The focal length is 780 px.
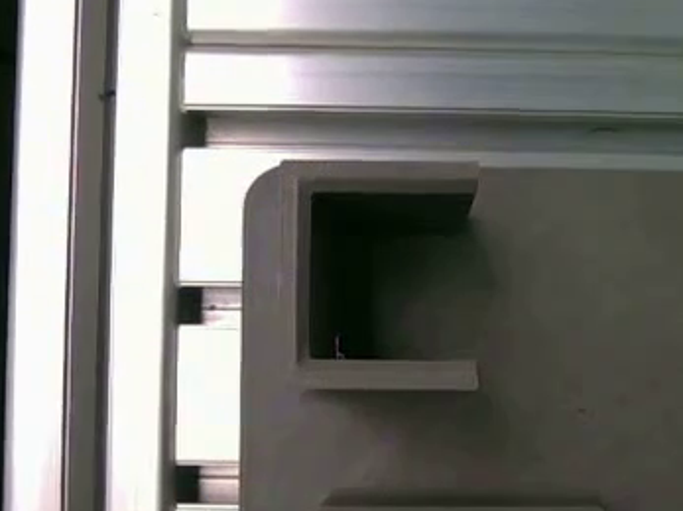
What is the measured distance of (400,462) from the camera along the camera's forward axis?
6.38 inches

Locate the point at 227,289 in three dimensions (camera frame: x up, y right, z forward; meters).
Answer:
(-0.008, -0.025, 0.180)

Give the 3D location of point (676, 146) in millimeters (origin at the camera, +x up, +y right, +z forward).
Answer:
(25, 77, 175)

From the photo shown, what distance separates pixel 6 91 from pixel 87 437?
3.386 ft

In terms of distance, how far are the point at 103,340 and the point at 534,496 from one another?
0.102m

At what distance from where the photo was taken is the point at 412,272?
0.168m

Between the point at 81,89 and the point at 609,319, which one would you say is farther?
the point at 81,89

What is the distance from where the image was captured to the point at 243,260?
175 millimetres

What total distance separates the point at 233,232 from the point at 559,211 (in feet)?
0.238

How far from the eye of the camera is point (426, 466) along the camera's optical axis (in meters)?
0.161

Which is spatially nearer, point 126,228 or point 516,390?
point 516,390

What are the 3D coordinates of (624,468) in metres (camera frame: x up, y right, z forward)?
(-0.045, 0.060, 0.157)

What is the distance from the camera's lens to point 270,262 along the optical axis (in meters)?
0.172

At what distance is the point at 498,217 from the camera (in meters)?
0.168

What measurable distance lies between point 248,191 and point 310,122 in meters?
0.022

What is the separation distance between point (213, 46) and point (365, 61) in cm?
3.5

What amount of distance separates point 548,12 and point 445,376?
3.88 inches

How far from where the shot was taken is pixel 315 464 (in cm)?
16.4

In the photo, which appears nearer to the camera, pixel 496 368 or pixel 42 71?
pixel 496 368

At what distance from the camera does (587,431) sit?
159mm

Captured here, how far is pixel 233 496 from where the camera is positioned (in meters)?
0.173
